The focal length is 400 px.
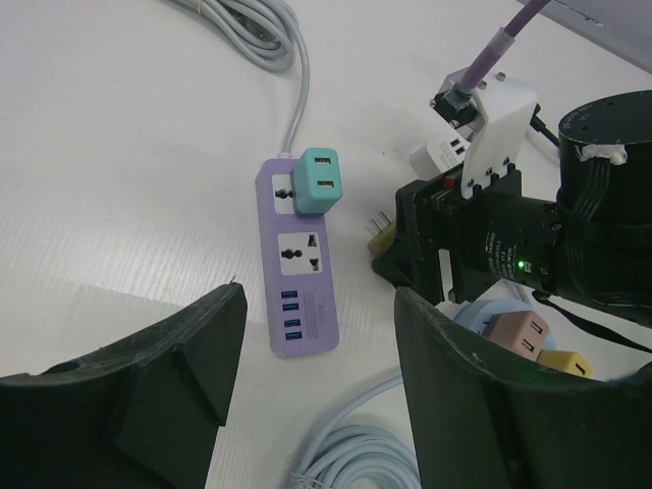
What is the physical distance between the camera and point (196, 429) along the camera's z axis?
0.099 meters

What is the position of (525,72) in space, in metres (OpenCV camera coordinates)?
(0.247, -0.222, 0.500)

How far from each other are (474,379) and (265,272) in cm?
26.6

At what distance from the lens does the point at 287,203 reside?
1.045 ft

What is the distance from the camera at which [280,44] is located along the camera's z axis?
0.364m

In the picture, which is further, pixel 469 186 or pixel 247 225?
pixel 247 225

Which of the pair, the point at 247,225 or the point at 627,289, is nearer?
the point at 627,289

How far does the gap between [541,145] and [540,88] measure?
84 millimetres

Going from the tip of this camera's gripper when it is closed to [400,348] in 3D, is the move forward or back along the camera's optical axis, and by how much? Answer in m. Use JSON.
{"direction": "back", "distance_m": 0.021}

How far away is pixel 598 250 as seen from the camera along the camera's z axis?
0.197m

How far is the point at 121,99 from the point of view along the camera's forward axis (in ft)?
1.064

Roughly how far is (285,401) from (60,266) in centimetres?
19.5

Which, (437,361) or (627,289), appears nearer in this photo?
(437,361)

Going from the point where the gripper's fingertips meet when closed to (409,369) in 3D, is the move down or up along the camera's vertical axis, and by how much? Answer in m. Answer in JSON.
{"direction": "down", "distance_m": 0.019}

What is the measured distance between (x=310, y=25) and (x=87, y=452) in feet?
1.412

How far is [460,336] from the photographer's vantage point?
0.093 metres

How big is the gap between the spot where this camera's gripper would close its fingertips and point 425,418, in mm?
66

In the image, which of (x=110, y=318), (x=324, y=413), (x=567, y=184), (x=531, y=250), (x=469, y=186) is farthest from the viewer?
(x=324, y=413)

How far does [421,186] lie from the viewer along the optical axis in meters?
0.255

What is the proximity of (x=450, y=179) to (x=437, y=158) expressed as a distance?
13.5cm

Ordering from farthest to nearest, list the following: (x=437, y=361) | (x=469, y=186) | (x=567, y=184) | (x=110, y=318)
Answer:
(x=110, y=318) → (x=469, y=186) → (x=567, y=184) → (x=437, y=361)

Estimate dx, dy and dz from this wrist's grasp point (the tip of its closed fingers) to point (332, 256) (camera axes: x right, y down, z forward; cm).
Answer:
(0.7, -0.9, 20.5)

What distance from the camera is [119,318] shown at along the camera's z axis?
289 mm

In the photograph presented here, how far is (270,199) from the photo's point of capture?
0.315m

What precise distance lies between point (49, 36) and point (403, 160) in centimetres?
32.3

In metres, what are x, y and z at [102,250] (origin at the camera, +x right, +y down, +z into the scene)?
(-0.170, 0.001, 0.295)

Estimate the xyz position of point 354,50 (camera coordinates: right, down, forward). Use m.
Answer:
(0.025, -0.207, 0.415)
